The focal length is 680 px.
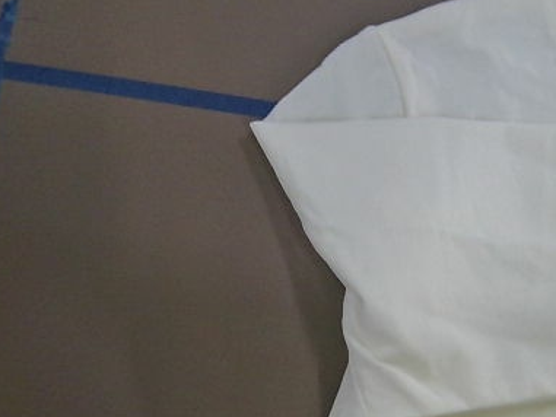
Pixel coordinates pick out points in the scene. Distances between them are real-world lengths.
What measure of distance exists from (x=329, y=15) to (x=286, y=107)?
0.062 m

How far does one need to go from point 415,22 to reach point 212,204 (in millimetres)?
154

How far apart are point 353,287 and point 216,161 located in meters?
0.100

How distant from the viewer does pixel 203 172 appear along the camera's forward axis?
0.365 meters

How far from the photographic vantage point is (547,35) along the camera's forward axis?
1.291 ft

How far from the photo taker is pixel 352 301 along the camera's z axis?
0.346 m

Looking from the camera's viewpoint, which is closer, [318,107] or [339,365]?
[339,365]

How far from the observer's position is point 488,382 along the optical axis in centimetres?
34.6

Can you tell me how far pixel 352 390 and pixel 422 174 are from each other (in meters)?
0.121

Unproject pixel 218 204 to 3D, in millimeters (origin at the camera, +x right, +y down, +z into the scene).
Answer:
(-32, -2, 362)

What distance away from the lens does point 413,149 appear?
370 millimetres

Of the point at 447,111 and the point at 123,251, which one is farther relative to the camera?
the point at 447,111

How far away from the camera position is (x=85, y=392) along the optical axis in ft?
1.097

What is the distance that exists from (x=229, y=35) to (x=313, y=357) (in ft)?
0.598

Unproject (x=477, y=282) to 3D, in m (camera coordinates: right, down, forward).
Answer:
(0.106, 0.039, 0.355)

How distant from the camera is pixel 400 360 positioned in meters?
0.341

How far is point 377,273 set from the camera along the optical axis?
1.147 ft

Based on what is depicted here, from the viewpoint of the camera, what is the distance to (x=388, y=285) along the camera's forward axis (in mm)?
348

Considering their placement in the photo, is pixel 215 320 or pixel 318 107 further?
pixel 318 107

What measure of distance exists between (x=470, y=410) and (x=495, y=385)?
0.019 m

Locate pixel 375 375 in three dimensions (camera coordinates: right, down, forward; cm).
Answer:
(5.0, 8.5, 34.0)
